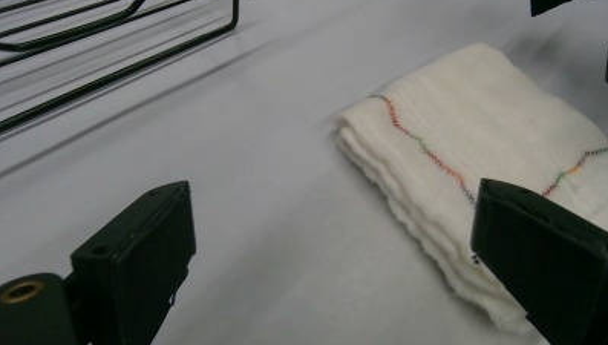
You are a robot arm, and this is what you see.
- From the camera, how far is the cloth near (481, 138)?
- 18.8 centimetres
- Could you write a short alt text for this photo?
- A folded cream cloth with colorful zigzag stitching lies near a dark wire rack, seen between two black gripper fingers.
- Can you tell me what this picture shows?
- It shows a close view from a gripper with two black fingers, with a folded off-white cloth with multicolored stitching on the right and part of a dark wire rack at the upper left.
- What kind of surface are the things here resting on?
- A plain, light grey surface
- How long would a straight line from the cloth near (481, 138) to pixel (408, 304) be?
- 10.3 centimetres
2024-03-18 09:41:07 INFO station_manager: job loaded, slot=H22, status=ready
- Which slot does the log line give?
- The log line gives the slot as H22.
